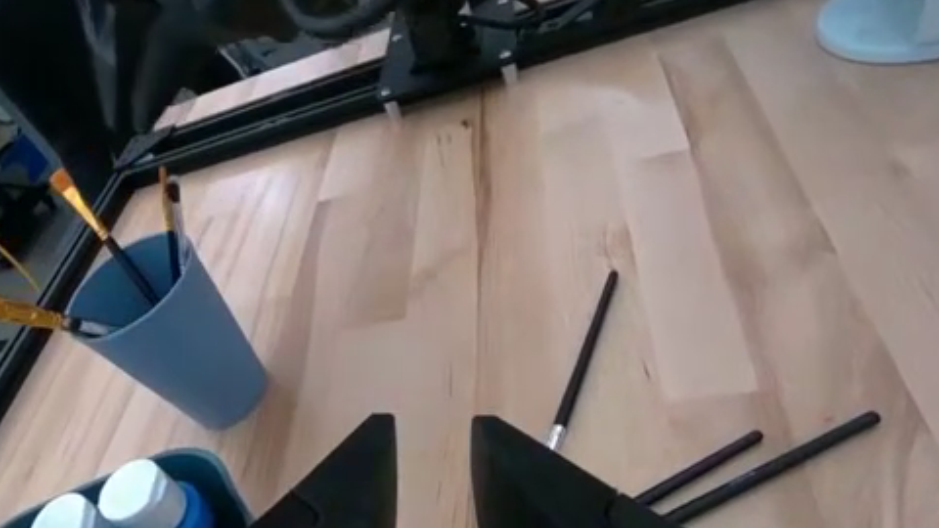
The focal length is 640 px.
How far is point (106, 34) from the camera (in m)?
0.27
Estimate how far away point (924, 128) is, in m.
0.34
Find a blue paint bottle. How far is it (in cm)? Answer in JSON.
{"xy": [153, 507], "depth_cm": 24.1}
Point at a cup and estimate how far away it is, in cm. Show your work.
Location: (180, 345)
Edge pixels: (122, 369), (228, 307)
Span in the image = sqrt((228 - 122)**2 + (369 - 307)**2) = 123 px
Actual span ~ 6.7 cm
Distance from the camera = focal length * actual span / span in the image = 640 * 6.7 / 123 = 34.9 cm
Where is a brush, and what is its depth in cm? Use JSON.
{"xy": [114, 251], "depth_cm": 36.9}
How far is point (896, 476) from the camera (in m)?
0.24
